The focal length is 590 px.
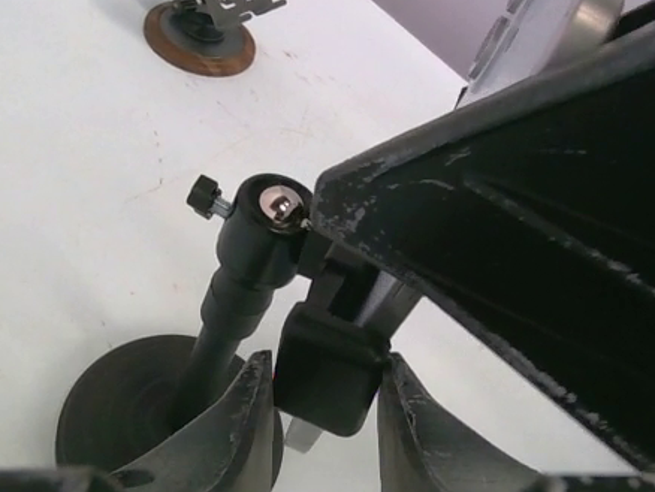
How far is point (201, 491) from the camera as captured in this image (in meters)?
0.062

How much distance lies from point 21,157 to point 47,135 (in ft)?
0.086

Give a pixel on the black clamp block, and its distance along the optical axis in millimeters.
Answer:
(326, 361), 129 millimeters

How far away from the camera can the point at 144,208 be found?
38.6 cm

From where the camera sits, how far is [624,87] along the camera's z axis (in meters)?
0.074

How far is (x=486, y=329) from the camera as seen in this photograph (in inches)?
3.78

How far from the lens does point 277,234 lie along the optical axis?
16.9 cm

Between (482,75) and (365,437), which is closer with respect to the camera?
(482,75)

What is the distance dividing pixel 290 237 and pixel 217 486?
11.0 centimetres

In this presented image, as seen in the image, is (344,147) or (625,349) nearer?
(625,349)

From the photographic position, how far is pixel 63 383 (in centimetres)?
30.1

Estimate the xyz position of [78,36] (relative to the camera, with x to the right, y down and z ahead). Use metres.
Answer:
(-0.193, -0.162, 0.462)

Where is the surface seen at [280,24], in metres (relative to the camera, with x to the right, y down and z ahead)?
(-0.045, -0.211, 0.570)

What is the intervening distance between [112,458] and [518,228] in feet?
0.825

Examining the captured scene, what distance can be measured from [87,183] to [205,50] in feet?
0.559

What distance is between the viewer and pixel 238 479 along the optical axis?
0.071 m

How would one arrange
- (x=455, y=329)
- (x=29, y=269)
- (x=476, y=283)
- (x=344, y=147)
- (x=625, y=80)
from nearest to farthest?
(x=625, y=80) < (x=476, y=283) < (x=29, y=269) < (x=455, y=329) < (x=344, y=147)

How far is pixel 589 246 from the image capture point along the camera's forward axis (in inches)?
3.24
